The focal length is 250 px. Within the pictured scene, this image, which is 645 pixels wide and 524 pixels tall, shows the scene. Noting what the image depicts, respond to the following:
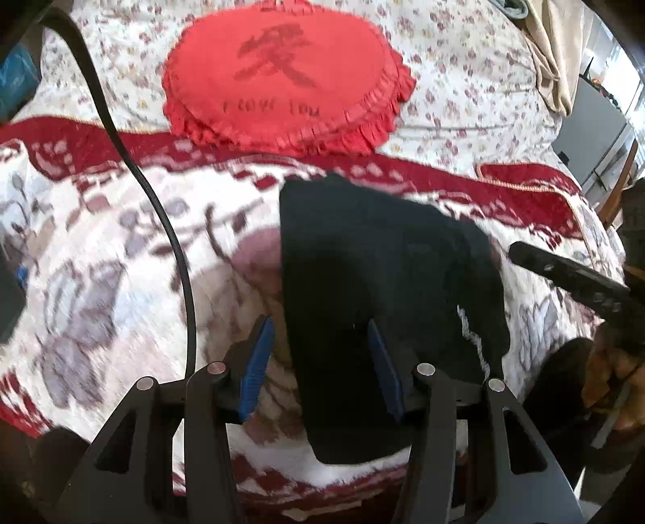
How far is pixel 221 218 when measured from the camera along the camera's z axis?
213 mm

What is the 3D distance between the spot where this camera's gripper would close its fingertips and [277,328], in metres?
0.054

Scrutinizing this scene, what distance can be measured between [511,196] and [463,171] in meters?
0.134

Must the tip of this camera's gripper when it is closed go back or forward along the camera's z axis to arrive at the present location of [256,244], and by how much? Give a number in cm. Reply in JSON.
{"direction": "forward", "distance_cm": 7.6}

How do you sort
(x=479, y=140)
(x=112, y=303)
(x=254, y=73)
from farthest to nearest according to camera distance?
(x=479, y=140), (x=254, y=73), (x=112, y=303)

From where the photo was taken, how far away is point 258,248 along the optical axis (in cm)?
20.5

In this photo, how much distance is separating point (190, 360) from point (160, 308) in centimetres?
4.7

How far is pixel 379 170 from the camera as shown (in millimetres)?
321

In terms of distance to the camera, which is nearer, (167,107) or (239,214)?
(239,214)

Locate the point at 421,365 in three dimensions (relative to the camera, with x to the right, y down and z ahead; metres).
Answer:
(0.036, 0.035, 0.077)

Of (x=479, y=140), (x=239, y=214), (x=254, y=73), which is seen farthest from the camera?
(x=479, y=140)

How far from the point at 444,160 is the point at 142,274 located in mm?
596

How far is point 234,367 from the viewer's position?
0.079m

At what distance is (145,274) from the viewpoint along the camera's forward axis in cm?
16.7

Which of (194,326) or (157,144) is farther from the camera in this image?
(157,144)

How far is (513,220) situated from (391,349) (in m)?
0.419

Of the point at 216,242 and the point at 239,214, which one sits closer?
the point at 216,242

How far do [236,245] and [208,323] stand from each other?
7.1 cm

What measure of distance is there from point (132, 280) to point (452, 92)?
2.222 feet

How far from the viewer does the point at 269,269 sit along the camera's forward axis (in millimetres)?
197

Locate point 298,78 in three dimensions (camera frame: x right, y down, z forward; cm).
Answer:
(-2.8, -25.5, 27.0)

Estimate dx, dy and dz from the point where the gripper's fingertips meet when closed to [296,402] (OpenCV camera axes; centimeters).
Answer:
(-1.6, 6.2, 2.3)

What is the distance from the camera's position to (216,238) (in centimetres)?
20.0

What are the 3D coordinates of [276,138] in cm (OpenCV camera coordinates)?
(-5.8, -16.9, 30.0)

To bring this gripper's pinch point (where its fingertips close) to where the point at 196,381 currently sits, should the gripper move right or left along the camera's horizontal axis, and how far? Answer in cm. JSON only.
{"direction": "left", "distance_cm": 3.9}

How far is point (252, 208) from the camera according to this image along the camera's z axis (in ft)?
0.745

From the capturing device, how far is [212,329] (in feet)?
0.532
